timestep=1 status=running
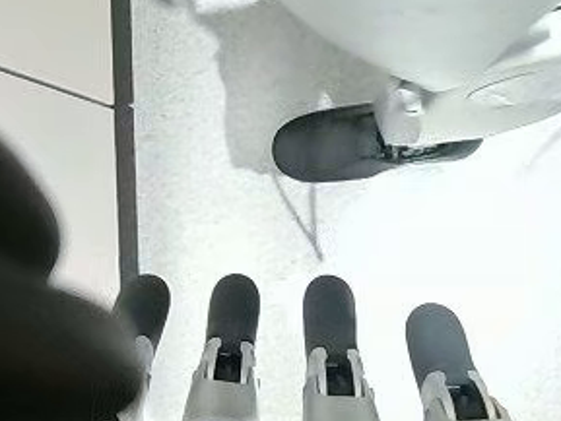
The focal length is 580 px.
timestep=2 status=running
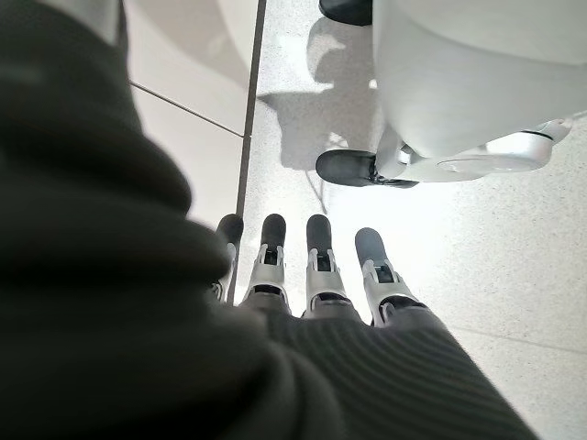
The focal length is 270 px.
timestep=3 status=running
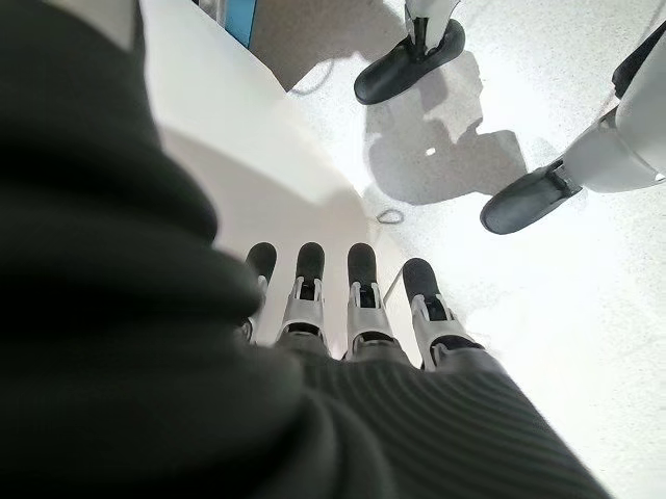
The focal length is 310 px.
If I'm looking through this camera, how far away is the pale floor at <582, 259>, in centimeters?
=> 47.1 centimetres.
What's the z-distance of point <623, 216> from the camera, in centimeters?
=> Roughly 44.5 centimetres.
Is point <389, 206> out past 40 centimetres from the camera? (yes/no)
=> Yes.
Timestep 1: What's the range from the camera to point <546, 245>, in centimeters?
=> It's about 54.9 centimetres away.
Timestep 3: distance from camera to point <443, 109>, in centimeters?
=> Point <443, 109> sits about 52.6 centimetres away.
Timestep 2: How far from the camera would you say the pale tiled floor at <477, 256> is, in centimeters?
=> Close to 48.5 centimetres.
